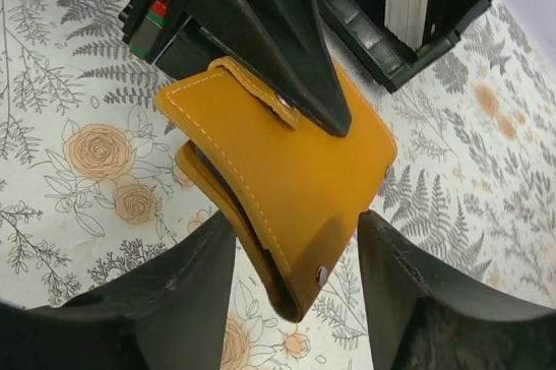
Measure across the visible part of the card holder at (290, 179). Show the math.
Physical size ≈ 8.3 cm
Opposite edges: (223, 58), (347, 243)
Apparent size = √((347 − 223)² + (243 − 58)²) = 223 px
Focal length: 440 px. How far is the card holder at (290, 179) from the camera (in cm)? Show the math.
Depth = focal length × physical size / apparent size = 440 × 8.3 / 223 = 16.4 cm
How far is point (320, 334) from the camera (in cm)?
31.3
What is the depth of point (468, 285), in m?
0.085
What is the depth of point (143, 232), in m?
0.280
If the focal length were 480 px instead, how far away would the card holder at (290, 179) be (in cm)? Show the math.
Depth = focal length × physical size / apparent size = 480 × 8.3 / 223 = 17.9 cm
